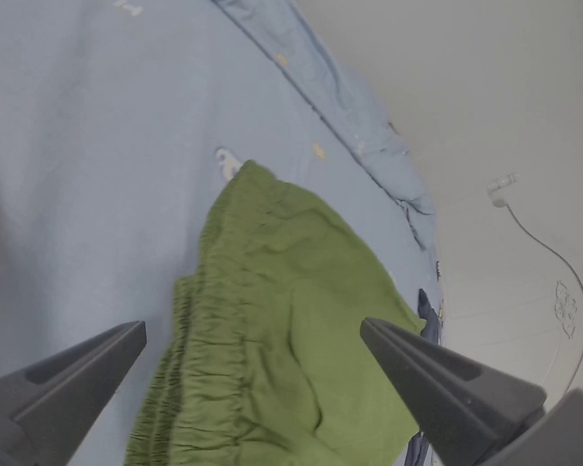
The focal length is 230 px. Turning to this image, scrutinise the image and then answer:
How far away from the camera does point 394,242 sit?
0.560 meters

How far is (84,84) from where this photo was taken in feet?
0.329

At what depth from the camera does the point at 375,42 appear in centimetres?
102.9

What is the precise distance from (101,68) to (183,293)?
0.177 m

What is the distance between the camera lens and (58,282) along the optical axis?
7.9cm

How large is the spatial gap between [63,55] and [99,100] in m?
0.052

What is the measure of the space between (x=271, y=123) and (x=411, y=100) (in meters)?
1.441

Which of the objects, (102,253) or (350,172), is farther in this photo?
(350,172)

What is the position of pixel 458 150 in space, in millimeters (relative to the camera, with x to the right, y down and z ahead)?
(1146, -523, 1360)

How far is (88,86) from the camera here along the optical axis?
0.103 meters

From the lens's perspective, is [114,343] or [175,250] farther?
[175,250]

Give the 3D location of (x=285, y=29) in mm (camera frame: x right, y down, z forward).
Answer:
(3, -374, 340)

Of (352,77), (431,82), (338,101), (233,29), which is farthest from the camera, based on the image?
(431,82)

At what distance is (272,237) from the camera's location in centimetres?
15.7

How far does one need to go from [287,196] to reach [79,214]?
12.8cm

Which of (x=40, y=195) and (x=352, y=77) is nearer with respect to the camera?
(x=40, y=195)

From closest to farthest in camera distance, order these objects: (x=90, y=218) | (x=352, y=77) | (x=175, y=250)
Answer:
(x=90, y=218), (x=175, y=250), (x=352, y=77)

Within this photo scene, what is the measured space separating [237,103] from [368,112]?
42.3 centimetres

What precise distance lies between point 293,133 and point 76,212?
273mm

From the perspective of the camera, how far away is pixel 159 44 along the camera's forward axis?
0.520 feet

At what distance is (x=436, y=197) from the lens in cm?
129.3

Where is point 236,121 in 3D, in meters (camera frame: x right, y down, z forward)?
(-0.054, -0.114, 0.218)

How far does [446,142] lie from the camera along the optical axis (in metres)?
1.457
